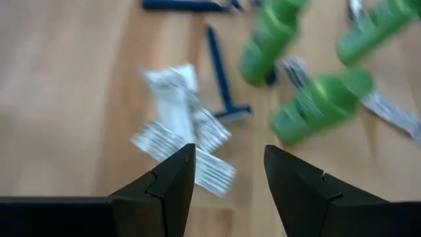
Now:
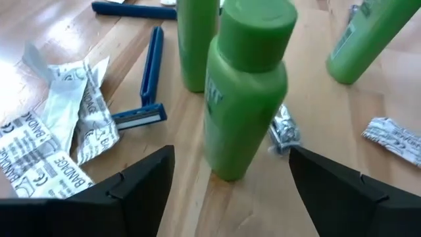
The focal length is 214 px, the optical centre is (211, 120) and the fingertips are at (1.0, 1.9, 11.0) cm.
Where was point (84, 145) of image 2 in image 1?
[202, 138]
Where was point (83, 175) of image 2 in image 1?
[214, 157]
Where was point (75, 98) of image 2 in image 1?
[179, 103]
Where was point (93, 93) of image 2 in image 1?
[190, 97]
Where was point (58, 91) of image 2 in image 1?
[165, 99]
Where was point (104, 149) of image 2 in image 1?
[220, 139]
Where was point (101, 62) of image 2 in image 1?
[186, 70]
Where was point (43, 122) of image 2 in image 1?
[164, 126]
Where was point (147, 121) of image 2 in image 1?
[240, 116]
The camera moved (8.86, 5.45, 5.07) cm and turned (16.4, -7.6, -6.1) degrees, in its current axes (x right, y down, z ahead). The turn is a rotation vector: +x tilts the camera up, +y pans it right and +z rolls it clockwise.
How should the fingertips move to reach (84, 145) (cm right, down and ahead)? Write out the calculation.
Same point in image 1: (202, 138)
Lens distortion: small
Corrected for the turn = (202, 138) rotated by (-16.4, 7.6, 6.1) degrees = (226, 204)
Shift in x = 226 - 84 = 142 px
Pixels from centre = 226 - 211 = 15 px
Depth = (focal length * move right - pixels from centre * move ahead) / shift = (214 * 8.86 - 15 * 5.07) / 142 = (1896.04 - 76.05) / 142 = 1819.99 / 142 = 12.8 cm
Right of the camera = (x - centre x) * depth / focal length = (84 - 211) * 12.8 / 214 = -7.6 cm
Down from the camera = (y - centre y) * depth / focal length = (145 - 120) * 12.8 / 214 = 1.5 cm
From the fingertips = (right, down, depth) - fingertips = (-7.6, 1.5, 12.8) - (1.0, 1.9, 11.0) = (-8.6, -0.4, 1.8) cm
Is that point where the fingertips would close? no
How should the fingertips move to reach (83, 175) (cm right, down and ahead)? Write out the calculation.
Same point in image 1: (214, 157)
Lens distortion: small
Corrected for the turn = (214, 157) rotated by (-16.4, 7.6, 6.1) degrees = (237, 228)
Shift in x = 237 - 83 = 154 px
Pixels from centre = 237 - 211 = 26 px
Depth = (focal length * move right - pixels from centre * move ahead) / shift = (214 * 8.86 - 26 * 5.07) / 154 = (1896.04 - 131.82) / 154 = 1764.22 / 154 = 11.5 cm
Right of the camera = (x - centre x) * depth / focal length = (83 - 211) * 11.5 / 214 = -6.9 cm
Down from the camera = (y - centre y) * depth / focal length = (175 - 120) * 11.5 / 214 = 3.0 cm
From the fingertips = (right, down, depth) - fingertips = (-6.9, 3.0, 11.5) - (1.0, 1.9, 11.0) = (-7.9, 1.1, 0.5) cm
Is that point where the fingertips would close? no
